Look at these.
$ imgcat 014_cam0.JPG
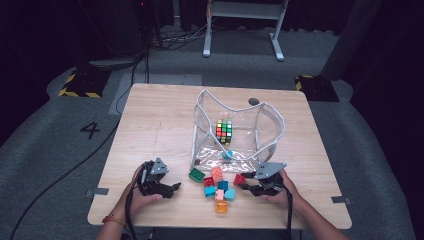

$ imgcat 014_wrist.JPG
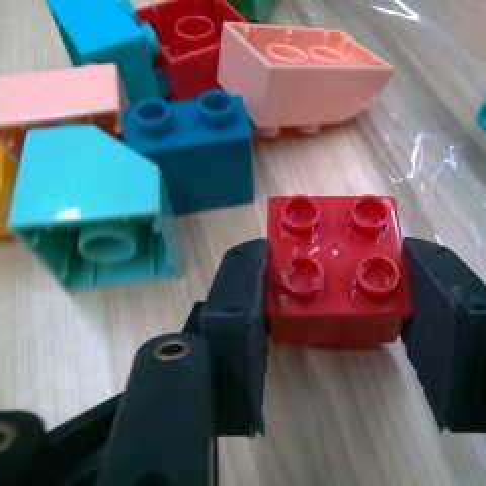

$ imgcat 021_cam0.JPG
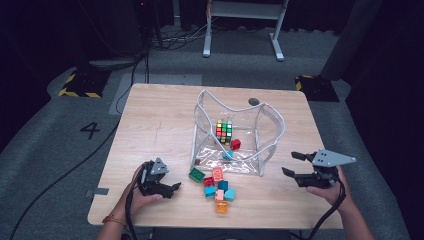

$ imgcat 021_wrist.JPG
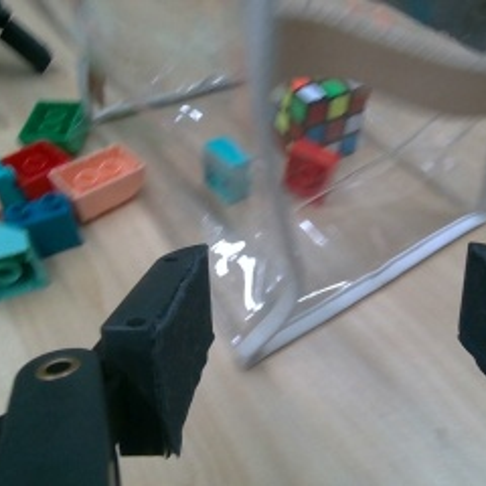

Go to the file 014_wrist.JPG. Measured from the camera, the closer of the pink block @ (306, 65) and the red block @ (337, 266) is the red block.
